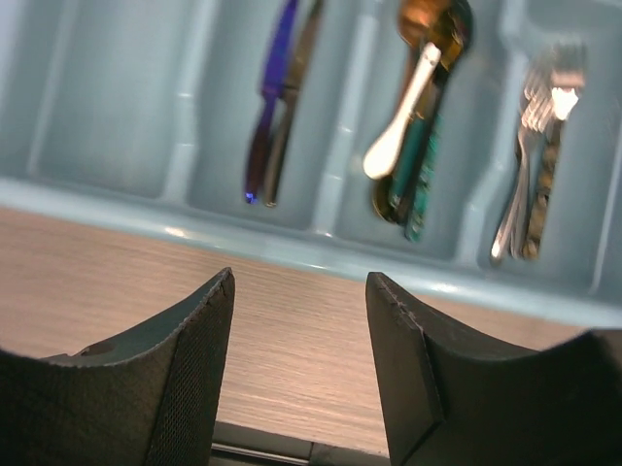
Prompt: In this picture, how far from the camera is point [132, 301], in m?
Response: 0.346 m

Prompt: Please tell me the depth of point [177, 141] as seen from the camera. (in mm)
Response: 299 mm

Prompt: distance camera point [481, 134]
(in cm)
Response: 31.0 cm

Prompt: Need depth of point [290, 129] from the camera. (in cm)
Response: 35.0 cm

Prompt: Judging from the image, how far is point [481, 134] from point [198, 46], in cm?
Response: 23.2 cm

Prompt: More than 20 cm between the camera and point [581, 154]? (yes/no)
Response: Yes

